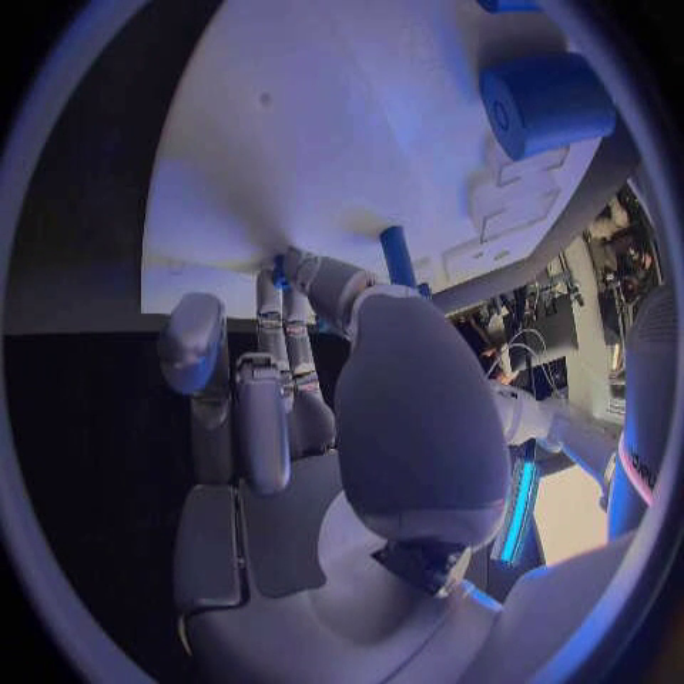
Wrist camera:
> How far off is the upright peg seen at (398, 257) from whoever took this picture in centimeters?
11.1 centimeters
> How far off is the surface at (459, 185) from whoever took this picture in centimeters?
9.3 centimeters
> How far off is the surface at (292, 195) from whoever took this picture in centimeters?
8.3 centimeters
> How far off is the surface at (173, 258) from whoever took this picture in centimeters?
9.0 centimeters
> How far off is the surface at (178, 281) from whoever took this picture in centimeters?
11.2 centimeters
